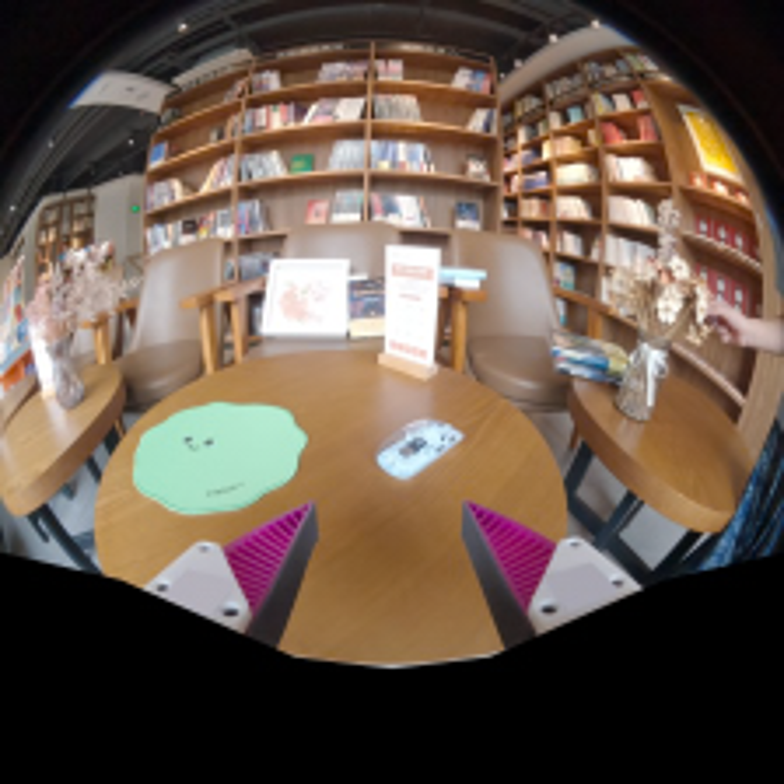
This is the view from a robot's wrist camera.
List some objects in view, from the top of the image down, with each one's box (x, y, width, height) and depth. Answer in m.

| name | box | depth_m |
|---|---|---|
| book | [287, 154, 28, 21] | 1.606 |
| book | [466, 154, 24, 28] | 1.619 |
| book | [329, 189, 35, 35] | 1.674 |
| book | [304, 200, 25, 24] | 1.860 |
| book | [455, 200, 25, 31] | 1.843 |
| brown leather chair | [245, 220, 154, 137] | 1.068 |
| brown leather chair | [452, 231, 118, 182] | 1.137 |
| brown leather chair | [116, 238, 108, 172] | 0.893 |
| white table sign | [378, 245, 63, 129] | 0.477 |
| framed picture | [262, 259, 88, 77] | 1.006 |
| book | [350, 276, 35, 64] | 1.022 |
| glass vase | [616, 332, 56, 88] | 0.380 |
| green mouse pad | [133, 402, 175, 112] | 0.319 |

